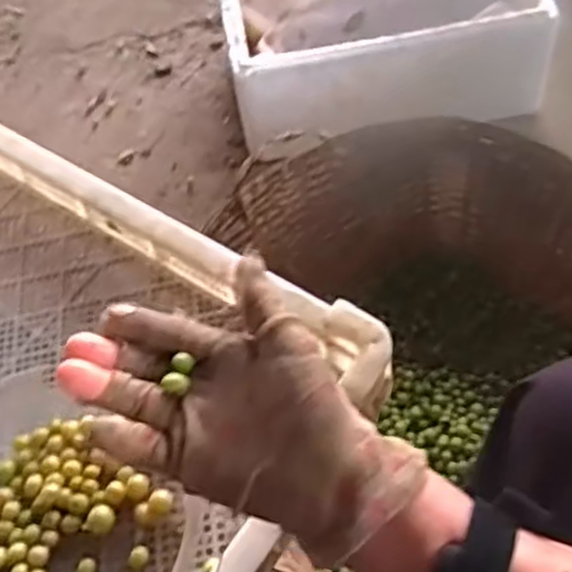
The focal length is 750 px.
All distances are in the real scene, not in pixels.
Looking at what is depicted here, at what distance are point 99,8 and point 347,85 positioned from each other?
77.9cm

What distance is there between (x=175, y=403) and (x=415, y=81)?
3.020ft

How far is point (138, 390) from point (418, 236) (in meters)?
0.721

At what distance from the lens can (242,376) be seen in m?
0.383

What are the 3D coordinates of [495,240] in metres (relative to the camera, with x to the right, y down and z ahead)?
(0.286, -0.063, 1.022)

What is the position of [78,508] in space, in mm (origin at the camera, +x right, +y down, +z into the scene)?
(-161, 173, 594)

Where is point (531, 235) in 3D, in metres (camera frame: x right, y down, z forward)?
(0.319, -0.066, 0.969)

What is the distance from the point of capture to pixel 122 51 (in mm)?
1561

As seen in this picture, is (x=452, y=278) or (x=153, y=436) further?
(x=452, y=278)

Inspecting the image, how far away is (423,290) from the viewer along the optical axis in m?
1.026

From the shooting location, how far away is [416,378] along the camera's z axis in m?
0.907

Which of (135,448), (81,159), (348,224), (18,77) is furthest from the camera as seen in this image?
(18,77)

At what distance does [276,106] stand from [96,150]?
1.281 ft

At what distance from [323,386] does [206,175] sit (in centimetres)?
96.6

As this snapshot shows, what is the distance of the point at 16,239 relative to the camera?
0.800m

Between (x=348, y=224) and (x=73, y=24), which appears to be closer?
(x=348, y=224)

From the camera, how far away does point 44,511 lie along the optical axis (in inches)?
23.59

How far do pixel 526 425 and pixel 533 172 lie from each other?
0.594 m

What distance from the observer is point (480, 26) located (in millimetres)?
1108

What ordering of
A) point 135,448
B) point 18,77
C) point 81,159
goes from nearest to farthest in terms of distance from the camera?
point 135,448 < point 81,159 < point 18,77

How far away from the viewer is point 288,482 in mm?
355

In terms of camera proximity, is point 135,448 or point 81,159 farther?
point 81,159

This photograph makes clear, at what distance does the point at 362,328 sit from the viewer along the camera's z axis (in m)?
0.579
